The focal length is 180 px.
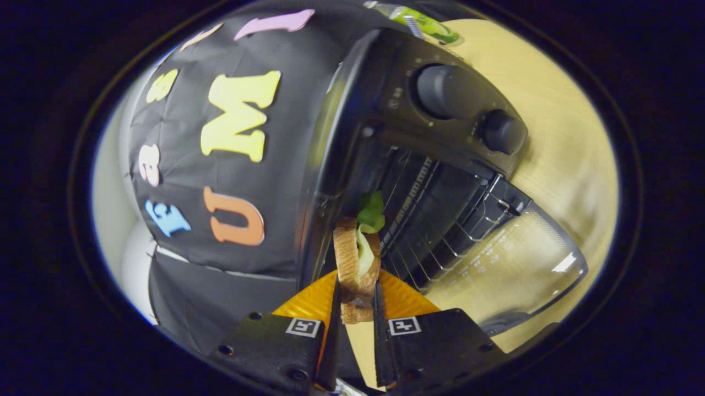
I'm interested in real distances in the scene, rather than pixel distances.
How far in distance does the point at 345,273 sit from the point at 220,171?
2.186 ft

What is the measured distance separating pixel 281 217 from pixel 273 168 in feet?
0.722

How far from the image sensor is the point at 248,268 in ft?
2.346

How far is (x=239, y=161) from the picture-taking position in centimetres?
51.1

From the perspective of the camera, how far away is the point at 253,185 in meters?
0.559

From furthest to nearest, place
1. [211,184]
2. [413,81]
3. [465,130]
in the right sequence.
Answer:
[211,184] > [465,130] > [413,81]

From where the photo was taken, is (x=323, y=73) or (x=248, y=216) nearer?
(x=323, y=73)

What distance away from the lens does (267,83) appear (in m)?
0.397

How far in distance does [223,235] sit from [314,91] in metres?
0.769

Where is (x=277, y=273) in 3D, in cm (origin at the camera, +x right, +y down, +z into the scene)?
(-40.5, 42.8, 76.1)

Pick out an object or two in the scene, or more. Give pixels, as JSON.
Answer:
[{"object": "sandwich", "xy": [357, 258]}, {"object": "black toaster oven", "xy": [385, 110]}, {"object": "wire rack", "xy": [435, 220]}, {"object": "light wooden table", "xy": [562, 137]}]

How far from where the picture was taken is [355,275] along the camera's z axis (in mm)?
111

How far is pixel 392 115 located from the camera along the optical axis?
0.083 meters

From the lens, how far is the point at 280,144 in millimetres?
515

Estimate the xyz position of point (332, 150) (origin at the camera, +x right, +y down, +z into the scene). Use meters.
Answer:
(-0.013, -0.029, 0.089)

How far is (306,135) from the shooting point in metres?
0.516

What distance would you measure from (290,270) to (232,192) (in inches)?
19.85

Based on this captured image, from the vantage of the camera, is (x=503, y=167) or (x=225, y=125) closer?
(x=503, y=167)
